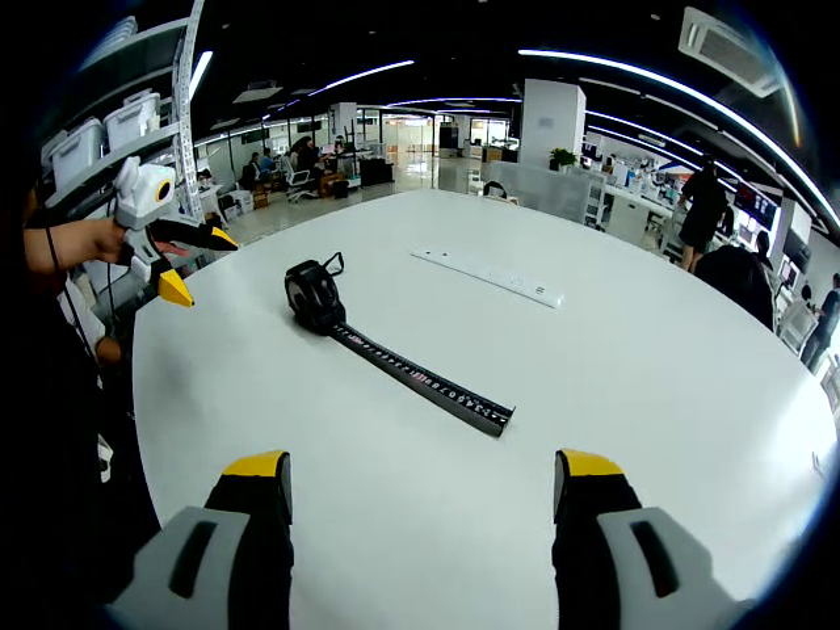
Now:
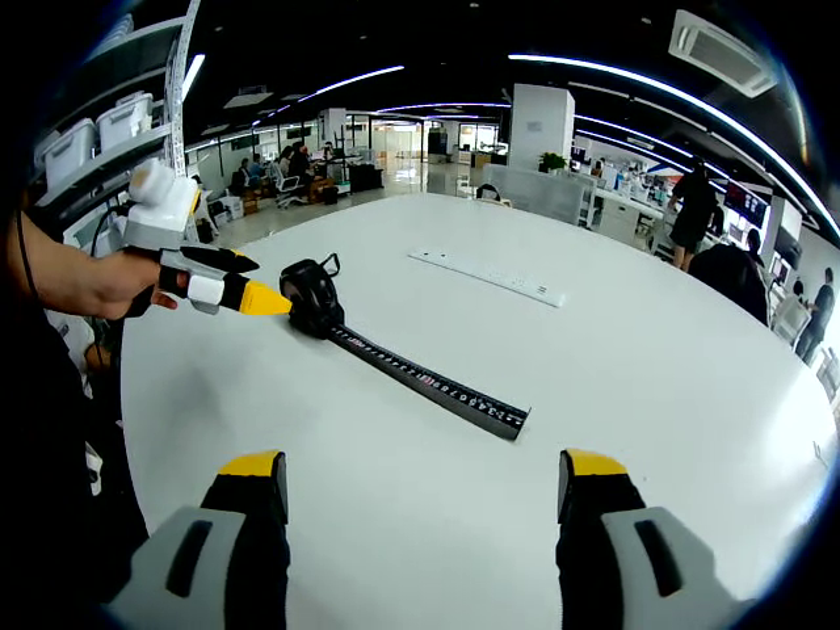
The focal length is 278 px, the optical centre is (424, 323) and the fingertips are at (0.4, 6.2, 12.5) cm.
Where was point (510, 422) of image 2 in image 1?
[495, 419]
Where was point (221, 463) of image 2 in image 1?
[225, 464]
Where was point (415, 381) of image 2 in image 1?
[409, 378]
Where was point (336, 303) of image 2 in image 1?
[338, 302]
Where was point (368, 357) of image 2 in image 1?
[366, 354]
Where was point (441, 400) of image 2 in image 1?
[433, 397]
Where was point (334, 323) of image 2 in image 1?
[335, 321]
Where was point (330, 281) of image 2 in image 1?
[331, 281]
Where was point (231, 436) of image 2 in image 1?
[237, 432]
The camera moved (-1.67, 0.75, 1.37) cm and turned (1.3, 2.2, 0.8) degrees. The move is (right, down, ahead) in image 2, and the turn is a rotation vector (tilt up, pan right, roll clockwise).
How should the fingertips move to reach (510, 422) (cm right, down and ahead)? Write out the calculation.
In image 1: (495, 419)
Lens distortion: too large to triangulate
Depth ~ 22.1 cm
Right of the camera ~ 7.4 cm
Down from the camera ~ 8.6 cm
From the fingertips = (right, down, depth) - fingertips = (7.4, 8.6, 22.1) - (0.4, 6.2, 12.5) = (7.0, 2.4, 9.6) cm
Is that point where the fingertips would close? no
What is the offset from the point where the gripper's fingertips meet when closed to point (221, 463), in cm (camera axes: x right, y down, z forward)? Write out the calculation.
In image 1: (225, 464)
Lens distortion: too large to triangulate
Depth ~ 17.9 cm
Right of the camera ~ -18.7 cm
Down from the camera ~ 12.9 cm
From the fingertips = (right, down, depth) - fingertips = (-18.7, 12.9, 17.9) - (0.4, 6.2, 12.5) = (-19.1, 6.7, 5.4) cm
Is that point where the fingertips would close? no
